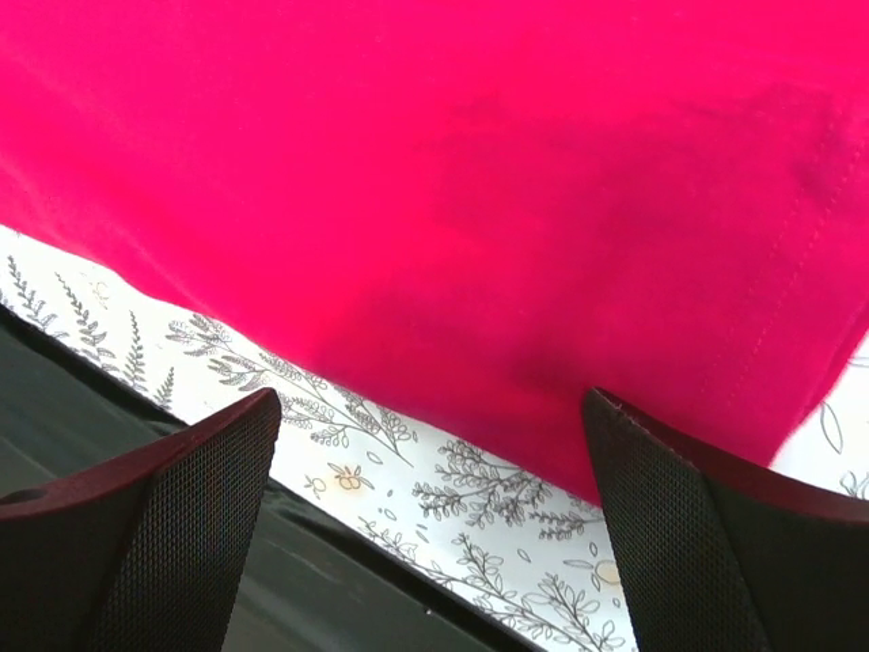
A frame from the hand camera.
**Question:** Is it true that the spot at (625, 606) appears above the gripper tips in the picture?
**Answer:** No.

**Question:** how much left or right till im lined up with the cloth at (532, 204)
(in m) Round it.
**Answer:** 0.03 m right.

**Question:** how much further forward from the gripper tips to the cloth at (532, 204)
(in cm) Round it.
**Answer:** 4 cm.

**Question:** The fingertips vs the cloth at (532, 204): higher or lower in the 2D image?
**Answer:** Lower.

